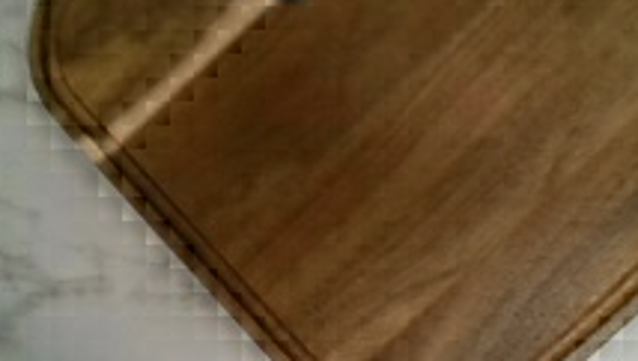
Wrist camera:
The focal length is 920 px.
From where this photo was taken, how far away is the point at column 31, row 243 (cm)?
Answer: 45.6
Report the depth value at the point at column 81, row 73. I need it in cm.
Answer: 45.6
If I'm looking through this camera, how far away is the point at column 201, row 43 (cm)?
Answer: 44.8
what depth is the point at column 275, row 144 at
I need it in cm.
Answer: 43.4
What depth does the camera see the point at column 526, row 90 at (cm)?
Answer: 42.3
depth of the point at column 213, row 189
I need it in cm.
Answer: 43.5
What's the camera's distance to the point at column 216, row 156 (cm)?
Answer: 43.8
